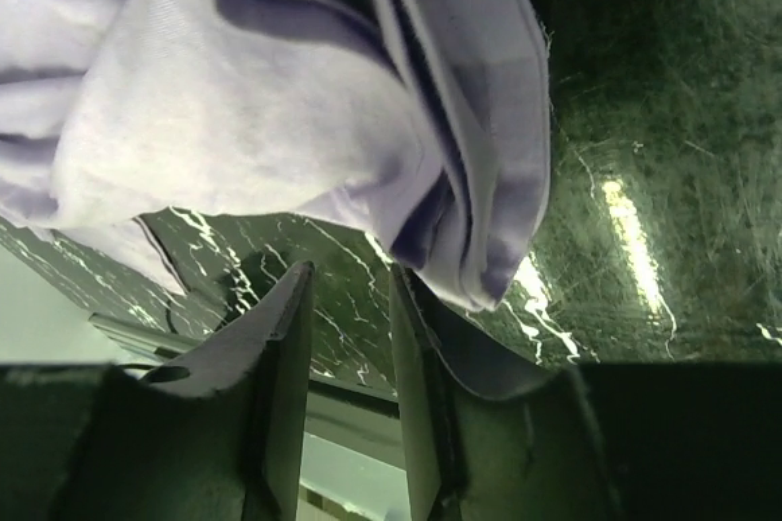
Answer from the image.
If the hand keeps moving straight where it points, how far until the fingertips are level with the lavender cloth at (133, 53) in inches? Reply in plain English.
1.7 in forward.
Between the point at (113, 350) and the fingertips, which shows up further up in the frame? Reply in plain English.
The fingertips are further up in the frame.
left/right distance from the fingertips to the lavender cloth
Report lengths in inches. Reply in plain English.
My estimate is 2.3 in to the left.
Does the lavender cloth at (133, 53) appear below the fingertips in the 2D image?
No.
